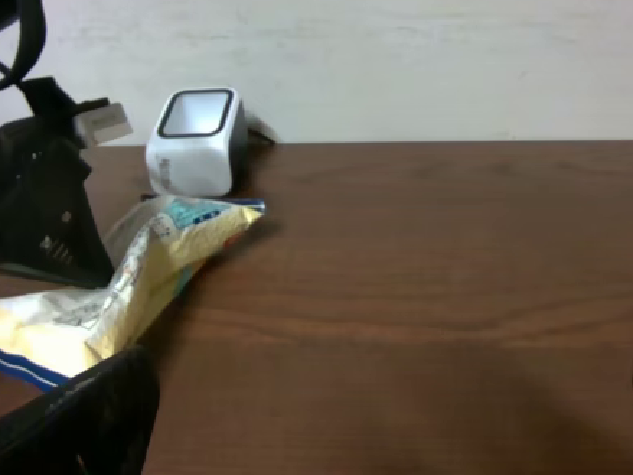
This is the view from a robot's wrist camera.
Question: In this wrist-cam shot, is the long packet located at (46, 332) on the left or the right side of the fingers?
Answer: left

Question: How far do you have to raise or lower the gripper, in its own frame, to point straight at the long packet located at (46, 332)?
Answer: 111 mm down

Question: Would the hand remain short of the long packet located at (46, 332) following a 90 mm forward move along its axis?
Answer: yes

